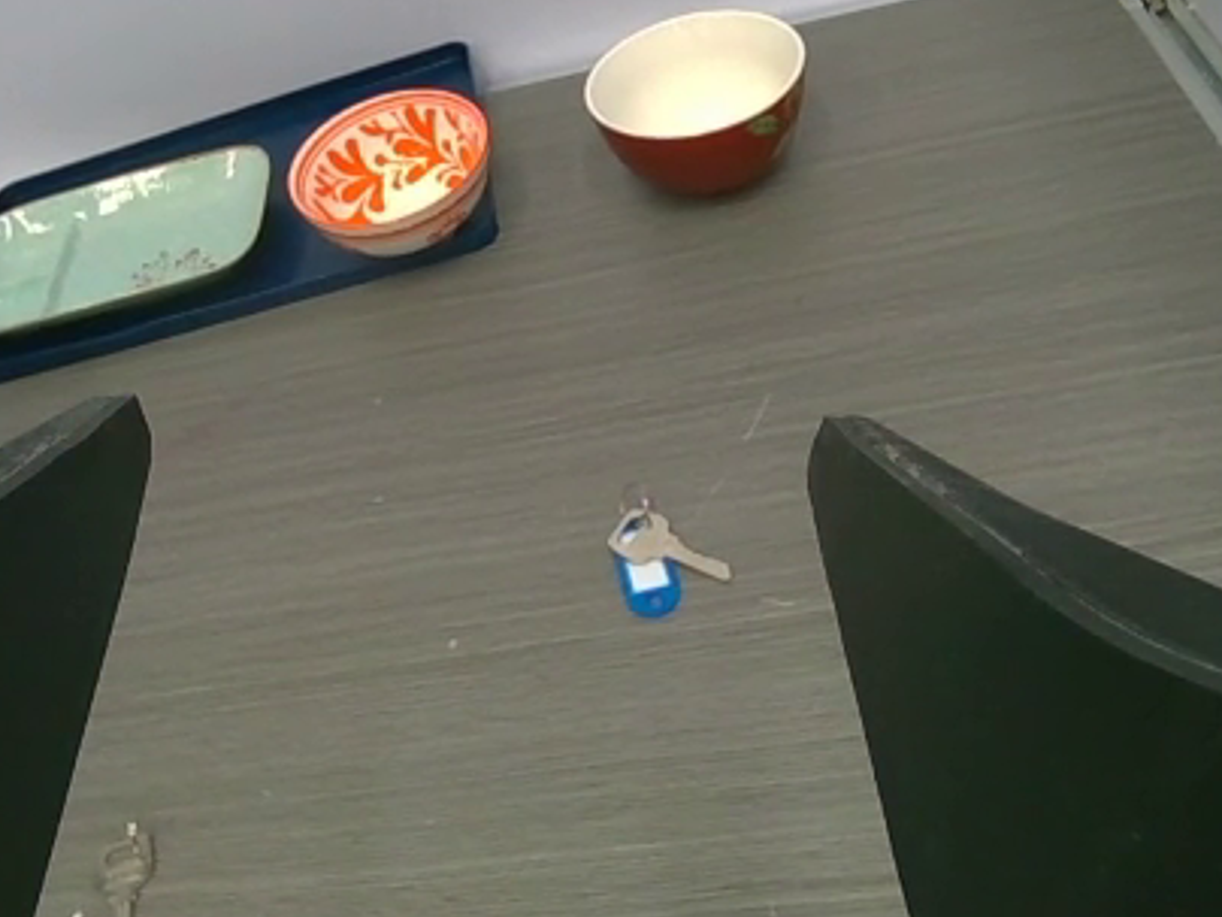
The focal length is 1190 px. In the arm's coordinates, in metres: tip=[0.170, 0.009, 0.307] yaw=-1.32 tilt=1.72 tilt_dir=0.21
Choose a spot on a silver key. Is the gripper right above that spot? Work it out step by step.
Silver key: at (128, 864)
Where the gripper would land: below the image
Offset right in the image ≈ -0.234 m
Offset up in the image ≈ 0.095 m
Image right, in the arm's axes = (cos(yaw), sin(yaw)) = (cos(-1.32), sin(-1.32)) = (0.248, -0.969)
Image up, in the arm's axes = (-sin(yaw), cos(yaw)) = (0.969, 0.248)
Move = offset right * image right + offset up * image up = -0.234 * (0.248, -0.969) + 0.095 * (0.969, 0.248) = (0.034, 0.250) m
New position = tip + move = (0.170, 0.009) + (0.034, 0.250) = (0.204, 0.259) m
Distance to move = sqrt(0.034^2 + 0.250^2) = 0.252 m
Lined up (within 0.02 m)? 0.252 >= 0.02, so no
